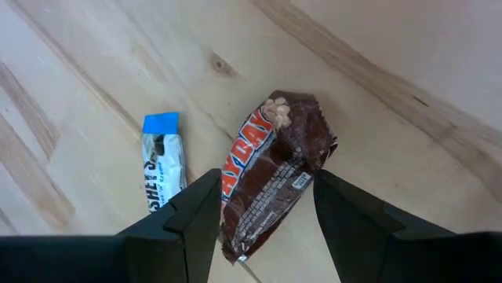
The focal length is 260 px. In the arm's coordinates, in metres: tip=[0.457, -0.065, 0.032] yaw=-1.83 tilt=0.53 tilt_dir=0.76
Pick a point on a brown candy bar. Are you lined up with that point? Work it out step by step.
Brown candy bar: pixel (274, 177)
Where the gripper would land: (282, 177)
Offset right in the picture ≈ -0.004 m
Offset up in the picture ≈ 0.000 m
Picture right, in the arm's axes = (cos(yaw), sin(yaw)) = (cos(-1.83), sin(-1.83)) = (-0.256, -0.967)
Picture up, in the arm's axes = (-sin(yaw), cos(yaw)) = (0.967, -0.256)
Move = offset right * picture right + offset up * picture up = -0.004 * (-0.256, -0.967) + 0.000 * (0.967, -0.256) = (0.001, 0.004) m
New position = tip + move = (0.457, -0.065) + (0.001, 0.004) = (0.458, -0.061) m
Length of the move = sqrt(0.001^2 + 0.004^2) = 0.004 m
Lined up (within 0.02 m)? 0.004 < 0.02, so yes
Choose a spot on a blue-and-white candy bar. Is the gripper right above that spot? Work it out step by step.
Blue-and-white candy bar: pixel (161, 160)
Where the gripper would land: (282, 177)
Offset right in the picture ≈ -0.078 m
Offset up in the picture ≈ 0.002 m
Picture right, in the arm's axes = (cos(yaw), sin(yaw)) = (cos(-1.83), sin(-1.83)) = (-0.256, -0.967)
Picture up, in the arm's axes = (-sin(yaw), cos(yaw)) = (0.967, -0.256)
Move = offset right * picture right + offset up * picture up = -0.078 * (-0.256, -0.967) + 0.002 * (0.967, -0.256) = (0.022, 0.075) m
New position = tip + move = (0.457, -0.065) + (0.022, 0.075) = (0.479, 0.010) m
Length of the move = sqrt(0.022^2 + 0.075^2) = 0.078 m
Lined up (within 0.02 m)? 0.078 >= 0.02, so no
